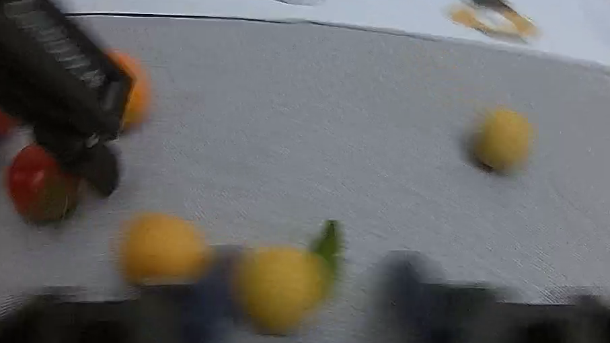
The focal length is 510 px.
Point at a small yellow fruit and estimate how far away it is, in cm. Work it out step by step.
Pixel: (280, 282)
Endpoints: (234, 290), (325, 290)
Size in the image = 325 − 234 = 91 px
Actual size ≈ 2.7 cm
Distance = focal length × actual size / size in the image = 510 × 2.7 / 91 = 15.1 cm
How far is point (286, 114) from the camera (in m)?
0.23
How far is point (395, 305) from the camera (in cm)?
15.3
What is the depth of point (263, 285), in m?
0.14
